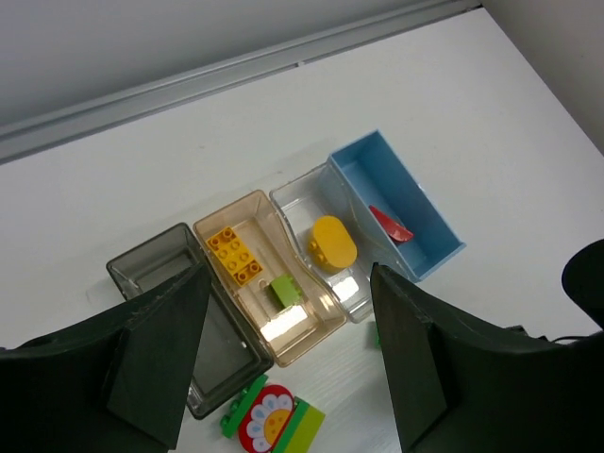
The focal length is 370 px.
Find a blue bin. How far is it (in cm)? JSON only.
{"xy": [368, 165], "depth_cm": 47.8}
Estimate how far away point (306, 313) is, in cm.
41.6
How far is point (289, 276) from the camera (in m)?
0.39
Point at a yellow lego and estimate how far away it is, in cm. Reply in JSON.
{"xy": [227, 247], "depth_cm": 40.0}
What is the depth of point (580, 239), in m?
0.54
